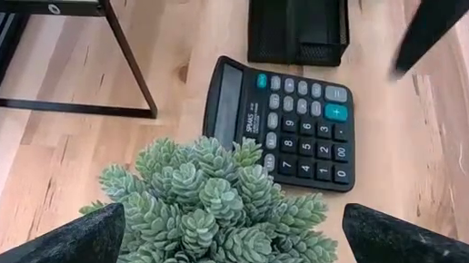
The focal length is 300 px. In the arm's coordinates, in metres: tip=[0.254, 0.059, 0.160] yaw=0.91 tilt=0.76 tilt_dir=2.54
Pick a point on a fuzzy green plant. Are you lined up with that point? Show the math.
Fuzzy green plant: at (217, 226)
Spot straight below the gripper: (236, 234)
Offset right in the picture ≈ -0.009 m
Offset up in the picture ≈ 0.004 m
Picture right, in the arm's axes = (cos(yaw), sin(yaw)) = (cos(0.91), sin(0.91)) = (0.614, 0.790)
Picture up, in the arm's axes = (-sin(yaw), cos(yaw)) = (-0.790, 0.614)
Move = offset right · picture right + offset up · picture up = -0.009 · (0.614, 0.790) + 0.004 · (-0.790, 0.614) = (-0.009, -0.005) m
Goal = tip + move = (0.254, 0.059) + (-0.009, -0.005) = (0.245, 0.054) m
Distance to move = √((-0.009)² + (-0.005)²) = 0.010 m
Lined up (within 0.02 m)? 0.010 < 0.02, so yes
